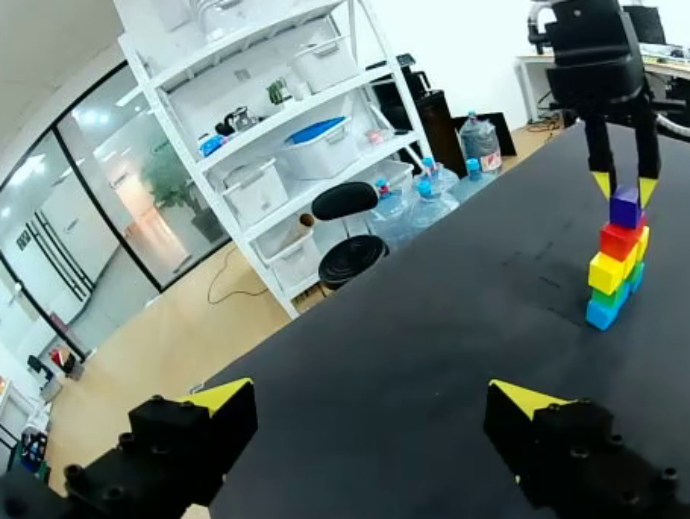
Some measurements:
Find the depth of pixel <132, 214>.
2.63 m
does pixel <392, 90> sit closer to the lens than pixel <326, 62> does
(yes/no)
No
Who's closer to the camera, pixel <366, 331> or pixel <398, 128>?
Pixel <366, 331>
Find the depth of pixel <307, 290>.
1.83 m
